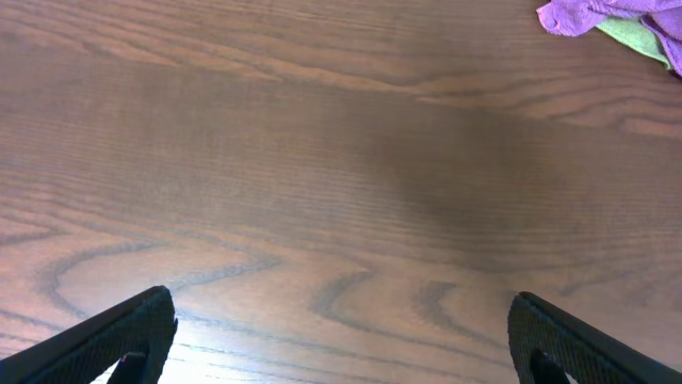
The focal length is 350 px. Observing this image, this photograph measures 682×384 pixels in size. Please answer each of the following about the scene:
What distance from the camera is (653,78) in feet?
1.252

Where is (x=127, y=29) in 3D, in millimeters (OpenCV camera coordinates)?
(-219, -167, 356)

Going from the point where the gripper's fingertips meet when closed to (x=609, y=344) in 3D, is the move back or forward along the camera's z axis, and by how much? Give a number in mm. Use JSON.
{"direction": "back", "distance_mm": 30}

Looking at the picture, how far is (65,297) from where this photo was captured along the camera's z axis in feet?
0.952

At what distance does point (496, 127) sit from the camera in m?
0.354

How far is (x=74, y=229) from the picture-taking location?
30.4cm

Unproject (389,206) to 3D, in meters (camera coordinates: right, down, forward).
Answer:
(0.049, 0.015, 0.327)

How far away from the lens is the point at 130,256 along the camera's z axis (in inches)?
11.88

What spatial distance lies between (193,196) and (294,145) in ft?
0.345

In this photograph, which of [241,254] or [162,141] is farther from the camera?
[162,141]

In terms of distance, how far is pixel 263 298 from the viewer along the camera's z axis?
0.983 ft

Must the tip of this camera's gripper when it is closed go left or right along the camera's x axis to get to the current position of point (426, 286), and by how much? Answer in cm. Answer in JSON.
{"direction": "right", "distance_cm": 8.0}

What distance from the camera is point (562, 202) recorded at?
1.111 feet

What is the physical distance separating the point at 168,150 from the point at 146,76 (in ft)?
0.279

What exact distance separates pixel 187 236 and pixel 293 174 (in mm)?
111

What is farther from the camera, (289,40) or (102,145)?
(289,40)

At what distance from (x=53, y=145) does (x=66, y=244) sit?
3.79 inches

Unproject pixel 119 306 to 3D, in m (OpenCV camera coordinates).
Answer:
(-0.049, 0.026, 0.078)

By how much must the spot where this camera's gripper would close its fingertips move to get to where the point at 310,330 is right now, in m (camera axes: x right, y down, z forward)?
(-0.023, 0.085, 0.201)

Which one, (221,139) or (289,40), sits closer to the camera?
(221,139)

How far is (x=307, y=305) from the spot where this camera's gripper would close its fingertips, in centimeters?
21.7

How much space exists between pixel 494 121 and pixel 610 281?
18.6 cm

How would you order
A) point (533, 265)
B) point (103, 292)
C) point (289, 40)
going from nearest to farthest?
1. point (103, 292)
2. point (533, 265)
3. point (289, 40)

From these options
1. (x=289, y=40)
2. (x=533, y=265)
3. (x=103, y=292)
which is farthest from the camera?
(x=289, y=40)

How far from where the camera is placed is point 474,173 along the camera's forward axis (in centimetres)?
34.0

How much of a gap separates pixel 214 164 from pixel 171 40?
147mm

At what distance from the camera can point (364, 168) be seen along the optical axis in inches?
13.17
